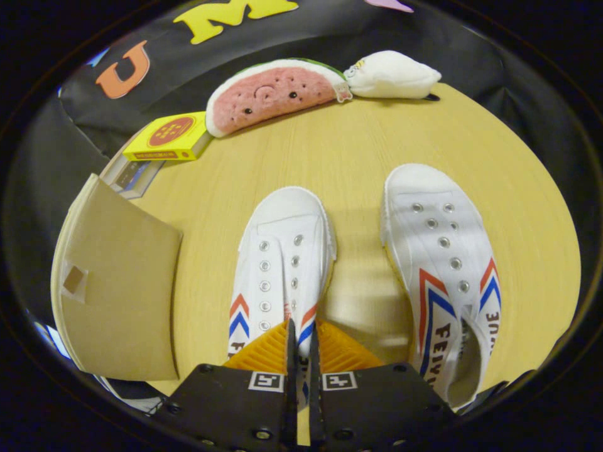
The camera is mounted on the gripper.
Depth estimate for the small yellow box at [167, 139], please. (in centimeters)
roughly 36.4 centimeters
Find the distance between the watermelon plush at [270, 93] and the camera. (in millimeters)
roughly 292 millimeters
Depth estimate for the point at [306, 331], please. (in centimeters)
roughly 11.6 centimeters
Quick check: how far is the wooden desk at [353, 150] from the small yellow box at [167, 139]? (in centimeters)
roughly 43.0 centimeters
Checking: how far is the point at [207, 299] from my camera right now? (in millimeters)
roughly 195 millimeters
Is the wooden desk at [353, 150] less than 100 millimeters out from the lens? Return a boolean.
false
